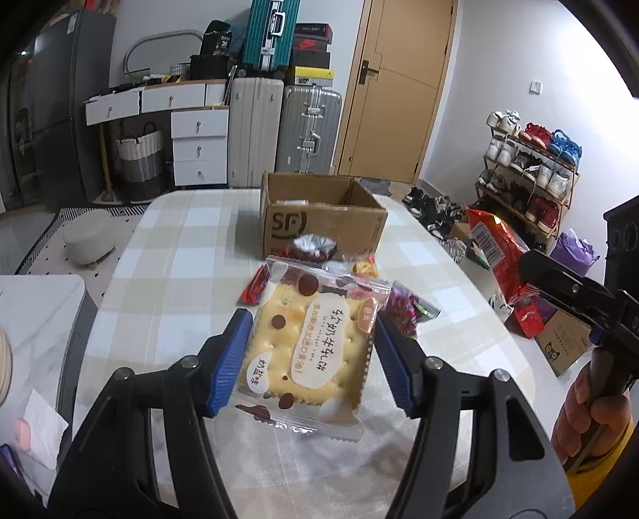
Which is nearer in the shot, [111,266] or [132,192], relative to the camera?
[111,266]

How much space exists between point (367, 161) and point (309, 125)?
4.440 ft

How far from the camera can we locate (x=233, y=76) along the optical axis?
132.4 cm

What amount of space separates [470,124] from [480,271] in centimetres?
211.2

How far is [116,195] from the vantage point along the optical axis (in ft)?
5.344

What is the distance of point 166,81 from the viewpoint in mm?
1221

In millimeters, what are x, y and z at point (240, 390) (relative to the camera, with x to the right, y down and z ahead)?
(-32, 60, 92)

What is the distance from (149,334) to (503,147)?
234.7cm

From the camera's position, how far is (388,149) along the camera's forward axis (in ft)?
8.945

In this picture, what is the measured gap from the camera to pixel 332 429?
8.6cm

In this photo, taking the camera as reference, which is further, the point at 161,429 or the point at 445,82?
the point at 445,82

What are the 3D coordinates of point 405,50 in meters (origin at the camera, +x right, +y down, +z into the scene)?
(1.028, -2.279, 1.919)

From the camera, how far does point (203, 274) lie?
0.404m

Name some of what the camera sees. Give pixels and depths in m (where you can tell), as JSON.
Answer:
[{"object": "checked table", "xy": [179, 248], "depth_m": 0.440}, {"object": "clear cracker packet", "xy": [309, 343]}]

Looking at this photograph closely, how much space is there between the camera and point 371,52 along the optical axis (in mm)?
1901

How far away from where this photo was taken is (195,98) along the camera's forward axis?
130.2 centimetres

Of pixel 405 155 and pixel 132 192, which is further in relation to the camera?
pixel 405 155

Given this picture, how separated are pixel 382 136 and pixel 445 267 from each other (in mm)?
2538
